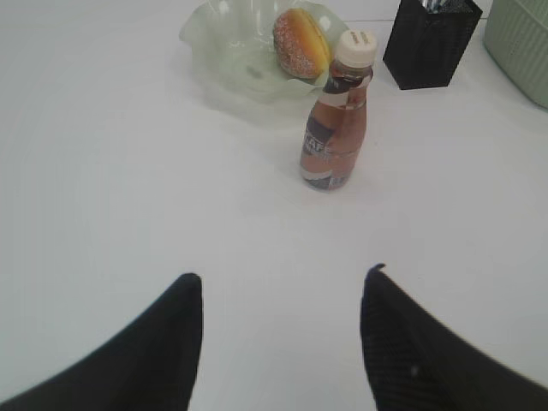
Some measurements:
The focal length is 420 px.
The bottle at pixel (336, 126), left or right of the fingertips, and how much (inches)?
2.1 inches right
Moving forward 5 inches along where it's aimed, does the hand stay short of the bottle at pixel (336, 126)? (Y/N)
Y
